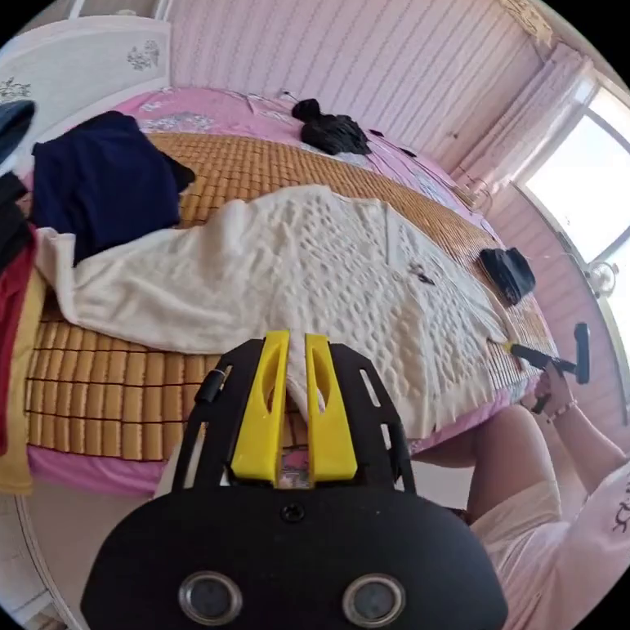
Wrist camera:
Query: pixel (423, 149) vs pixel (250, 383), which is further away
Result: pixel (423, 149)
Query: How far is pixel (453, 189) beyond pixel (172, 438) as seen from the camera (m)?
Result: 0.988
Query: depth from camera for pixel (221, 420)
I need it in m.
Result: 0.068
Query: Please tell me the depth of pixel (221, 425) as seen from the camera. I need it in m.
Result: 0.067
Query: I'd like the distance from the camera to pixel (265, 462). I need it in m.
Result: 0.058
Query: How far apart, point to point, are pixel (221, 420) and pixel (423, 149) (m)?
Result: 2.189
